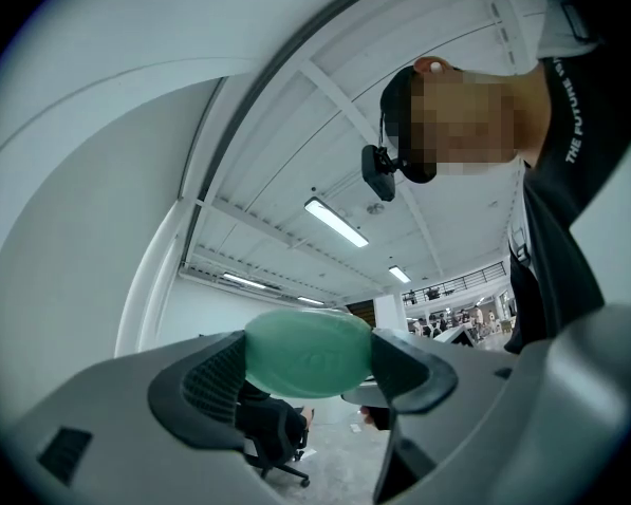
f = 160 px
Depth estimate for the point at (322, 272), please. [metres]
Roughly 4.097 m

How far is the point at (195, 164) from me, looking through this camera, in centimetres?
Roughly 117.1 cm

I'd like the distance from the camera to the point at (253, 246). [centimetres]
Roughly 303.1 cm

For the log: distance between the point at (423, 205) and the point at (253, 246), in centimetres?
Roughly 305.0 cm

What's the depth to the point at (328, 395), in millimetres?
Roughly 70 mm

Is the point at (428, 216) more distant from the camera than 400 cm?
No

